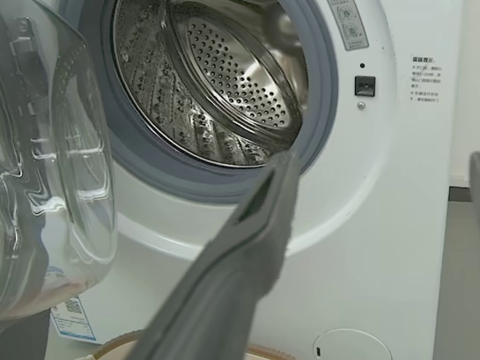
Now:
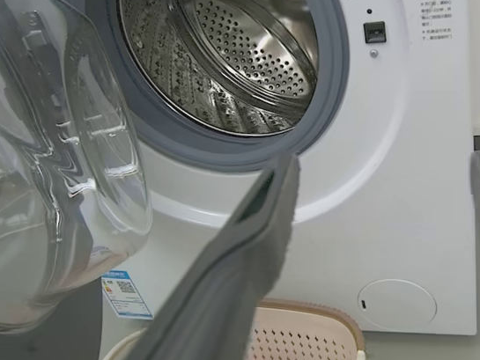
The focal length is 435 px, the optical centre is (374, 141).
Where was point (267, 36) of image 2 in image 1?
[255, 65]
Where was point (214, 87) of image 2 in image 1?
[195, 108]
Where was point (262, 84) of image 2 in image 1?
[243, 110]
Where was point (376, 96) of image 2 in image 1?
[358, 146]
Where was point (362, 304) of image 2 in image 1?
[317, 351]
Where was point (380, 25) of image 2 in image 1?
[370, 80]
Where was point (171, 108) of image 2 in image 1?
[148, 128]
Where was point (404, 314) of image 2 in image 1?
out of view
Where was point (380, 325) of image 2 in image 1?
out of view
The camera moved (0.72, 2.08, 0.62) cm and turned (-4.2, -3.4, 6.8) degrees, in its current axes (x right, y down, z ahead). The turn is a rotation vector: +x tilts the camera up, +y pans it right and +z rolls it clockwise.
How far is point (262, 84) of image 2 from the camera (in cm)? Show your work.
In image 1: (243, 110)
Lens distortion: small
Without the rotation = (243, 110) rotated by (4.2, 3.4, -6.8) degrees = (265, 93)
Shift in y = 93 - 84 = 9 px, too small to triangulate
Depth ~ 92.7 cm
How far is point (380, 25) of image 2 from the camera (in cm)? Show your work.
In image 1: (370, 80)
Lens distortion: small
Without the rotation = (370, 80) rotated by (4.2, 3.4, -6.8) degrees = (387, 46)
Shift in y = 46 - 25 = 21 px
Pixels from centre = 46 - 141 = -95 px
Depth = (focal length * move down - pixels from centre * move ahead) / shift = (435 * 2.08 - (-95) * 0.62) / 21 = (904.8 - (-58.9)) / 21 = 963.7 / 21 = 45.9 cm
